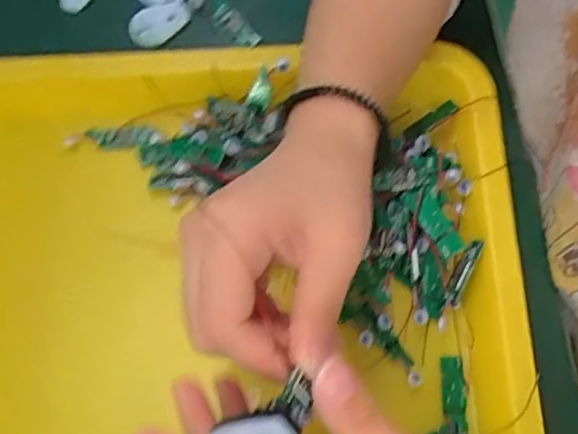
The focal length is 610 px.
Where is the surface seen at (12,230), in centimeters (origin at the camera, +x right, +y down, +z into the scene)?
(-15.5, 1.1, 35.4)

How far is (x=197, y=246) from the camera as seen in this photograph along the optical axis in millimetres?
213

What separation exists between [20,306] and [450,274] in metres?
0.236

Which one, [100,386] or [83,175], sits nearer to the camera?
[100,386]

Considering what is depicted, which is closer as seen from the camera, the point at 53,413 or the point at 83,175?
the point at 53,413

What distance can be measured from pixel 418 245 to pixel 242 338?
0.152 meters

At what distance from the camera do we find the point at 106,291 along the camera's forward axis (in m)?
0.344

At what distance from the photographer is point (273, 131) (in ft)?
1.149

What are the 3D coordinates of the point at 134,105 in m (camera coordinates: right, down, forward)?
(-0.090, -0.061, 0.381)

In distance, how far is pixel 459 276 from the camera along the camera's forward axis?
0.319m

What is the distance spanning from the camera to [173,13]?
0.416 meters

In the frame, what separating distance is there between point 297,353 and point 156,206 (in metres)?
0.177

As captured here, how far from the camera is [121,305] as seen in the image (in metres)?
0.344

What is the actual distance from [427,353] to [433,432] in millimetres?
42

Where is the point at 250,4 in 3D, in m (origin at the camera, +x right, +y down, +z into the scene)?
(-0.023, -0.128, 0.417)

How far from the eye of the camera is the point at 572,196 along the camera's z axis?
0.308 meters

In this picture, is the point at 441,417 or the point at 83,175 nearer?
the point at 441,417

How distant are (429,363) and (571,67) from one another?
0.166m

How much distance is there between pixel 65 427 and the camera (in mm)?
315

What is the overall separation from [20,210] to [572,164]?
0.972ft

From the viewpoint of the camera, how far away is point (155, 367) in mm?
333
